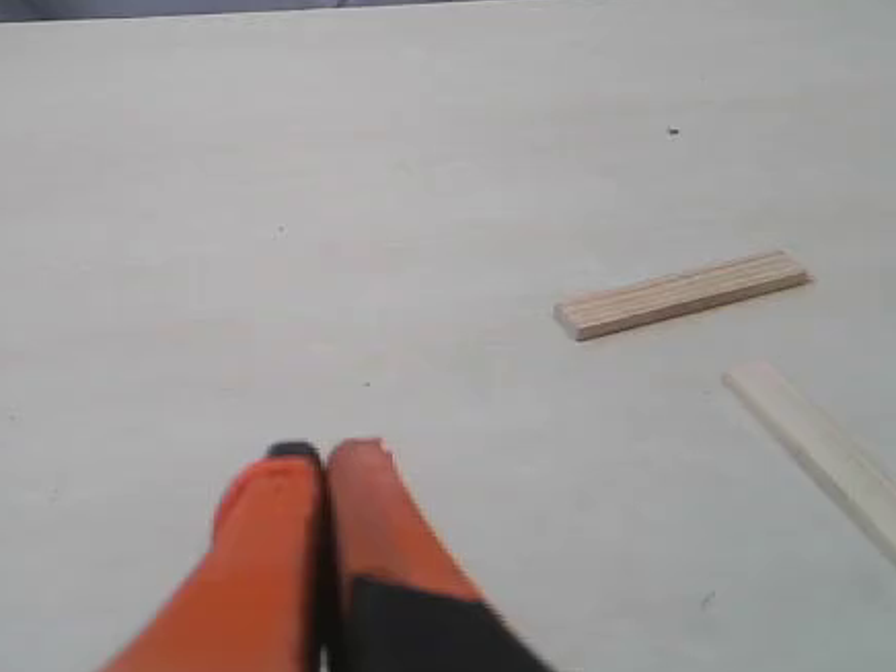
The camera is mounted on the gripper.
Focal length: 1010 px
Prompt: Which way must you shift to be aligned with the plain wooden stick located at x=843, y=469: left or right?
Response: I'm going with right.

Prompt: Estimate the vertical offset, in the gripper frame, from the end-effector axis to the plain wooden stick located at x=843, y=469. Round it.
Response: It's 5 in down in the gripper's frame.

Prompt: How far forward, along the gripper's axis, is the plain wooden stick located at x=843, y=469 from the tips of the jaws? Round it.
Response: Around 8 in forward.

